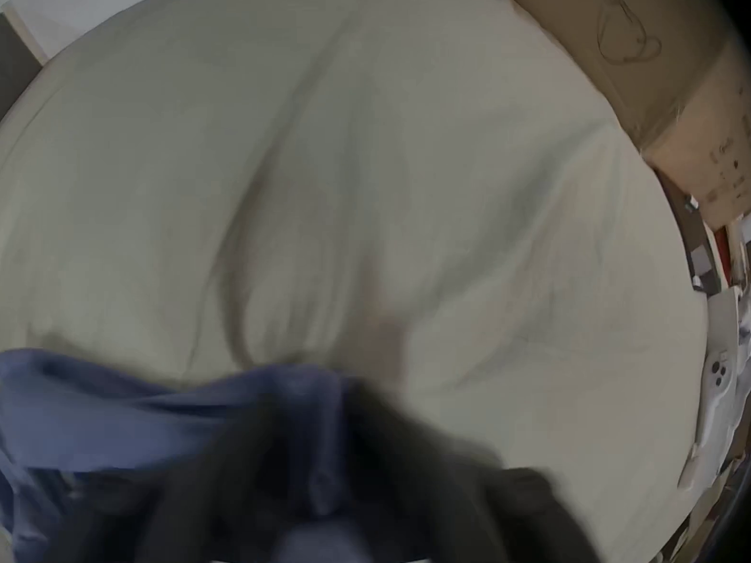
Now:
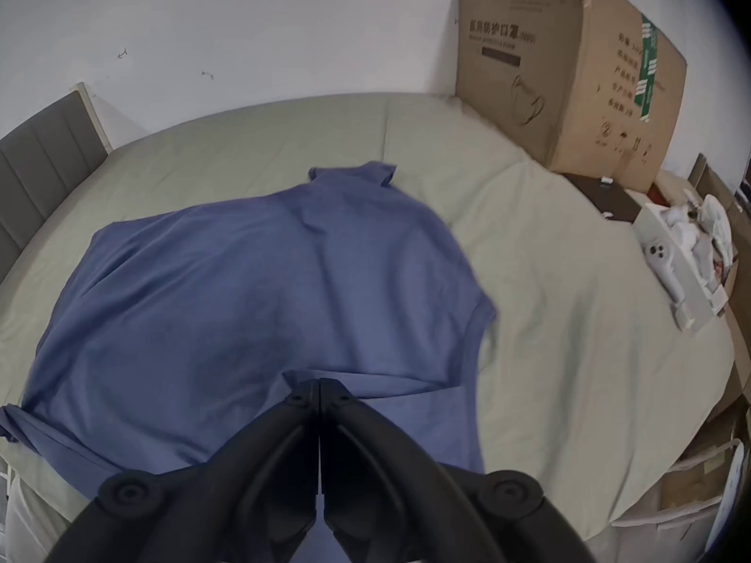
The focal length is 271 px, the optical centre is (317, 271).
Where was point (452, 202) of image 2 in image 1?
[479, 203]
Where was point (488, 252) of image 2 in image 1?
[510, 411]
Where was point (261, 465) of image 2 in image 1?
on the gripper
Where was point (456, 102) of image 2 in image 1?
out of view
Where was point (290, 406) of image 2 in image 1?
on the gripper
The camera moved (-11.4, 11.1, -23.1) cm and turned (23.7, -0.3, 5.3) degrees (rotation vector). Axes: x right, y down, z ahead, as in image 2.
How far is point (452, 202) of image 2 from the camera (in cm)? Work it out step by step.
Same point in image 1: (479, 203)
Lens distortion: too large to triangulate
Depth ≈ 36.0 cm
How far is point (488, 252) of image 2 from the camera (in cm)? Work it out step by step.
Same point in image 1: (510, 411)
Lens distortion: too large to triangulate
Depth ≈ 29.2 cm
